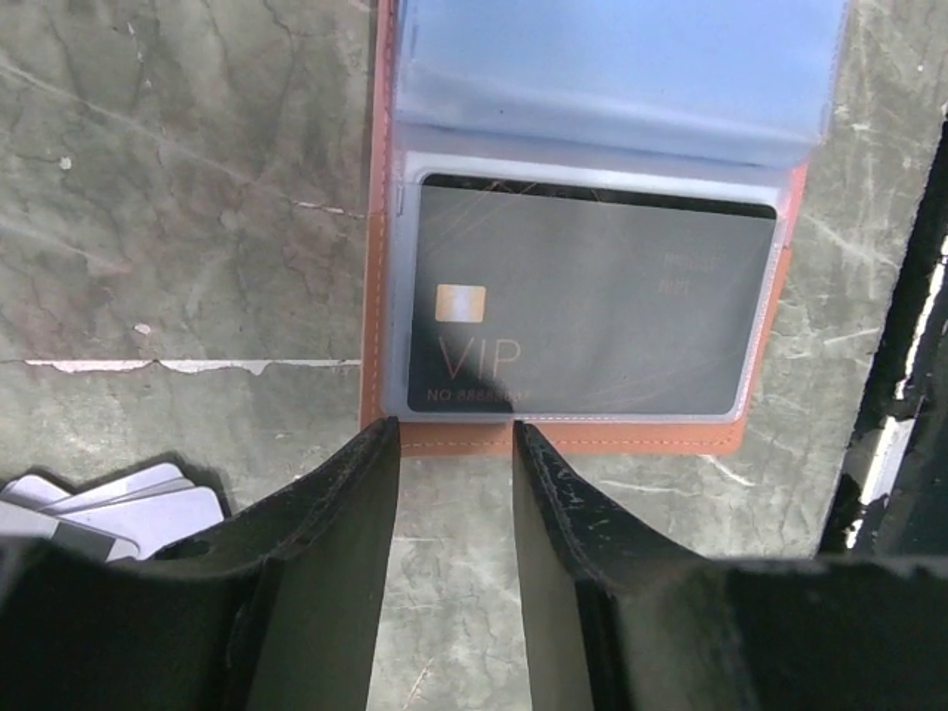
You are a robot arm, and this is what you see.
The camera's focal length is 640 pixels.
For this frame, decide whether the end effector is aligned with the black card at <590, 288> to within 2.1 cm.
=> No.
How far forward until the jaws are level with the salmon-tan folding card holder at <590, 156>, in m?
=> 0.044 m.
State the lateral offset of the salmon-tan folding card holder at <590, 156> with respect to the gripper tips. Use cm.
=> Right by 3.0 cm.
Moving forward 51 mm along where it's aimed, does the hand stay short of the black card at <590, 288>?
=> No.
